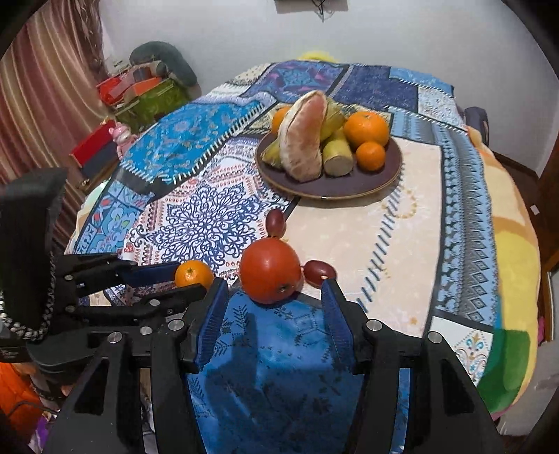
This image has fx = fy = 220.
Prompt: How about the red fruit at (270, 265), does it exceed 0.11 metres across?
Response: no

